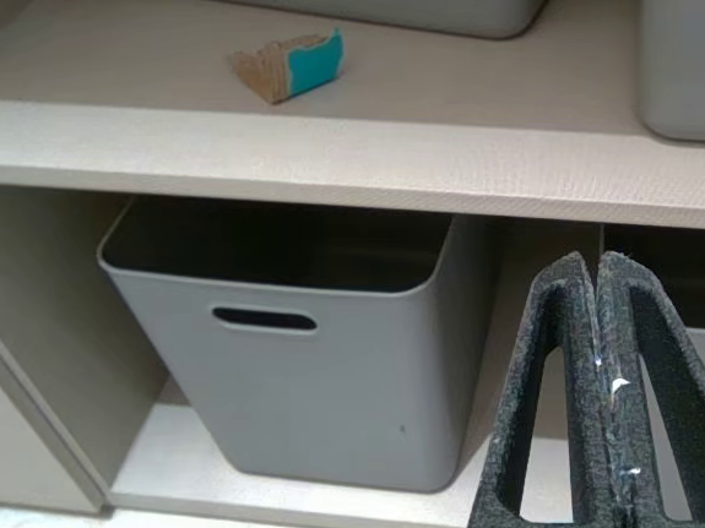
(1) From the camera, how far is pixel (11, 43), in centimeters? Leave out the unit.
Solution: 64.3
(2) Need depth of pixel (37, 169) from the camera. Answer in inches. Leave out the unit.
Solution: 20.8
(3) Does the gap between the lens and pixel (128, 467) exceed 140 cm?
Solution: No
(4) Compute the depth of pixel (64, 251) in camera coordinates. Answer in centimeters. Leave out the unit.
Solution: 74.5
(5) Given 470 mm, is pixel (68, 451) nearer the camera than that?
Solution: No
